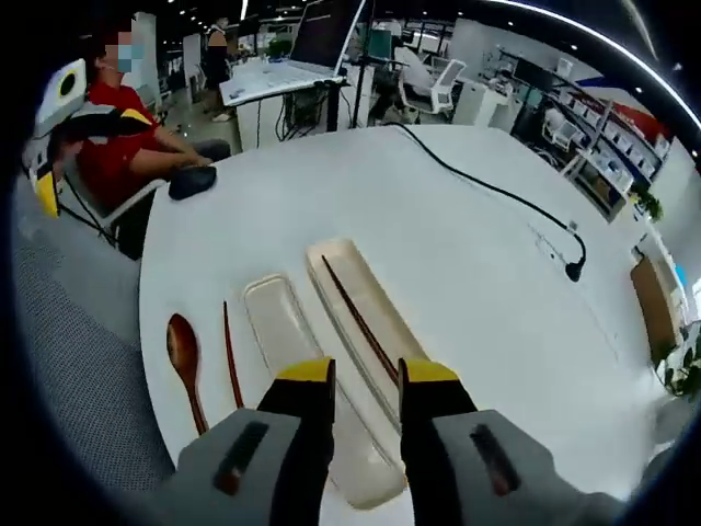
Of pixel (338, 302) and pixel (470, 164), which has the smaller depth?
Answer: pixel (338, 302)
Measure the straight-line distance from pixel (338, 292) to pixel (246, 284).
Answer: The distance is about 101 mm.
What's nearer the camera in this picture, pixel (249, 116) or pixel (259, 190)?
Answer: Pixel (259, 190).
Tell which is farther away: pixel (246, 284) or pixel (468, 197).
Answer: I think pixel (468, 197).
